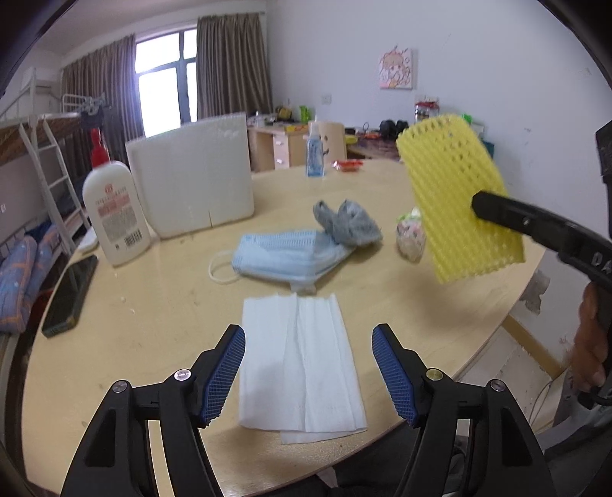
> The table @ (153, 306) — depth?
21.0 centimeters.
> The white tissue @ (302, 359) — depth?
16.6 centimeters.
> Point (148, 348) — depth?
16.8 centimeters.
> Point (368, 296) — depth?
22.1 centimeters.
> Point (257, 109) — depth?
295.7 centimeters.
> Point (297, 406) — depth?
13.7 centimeters.
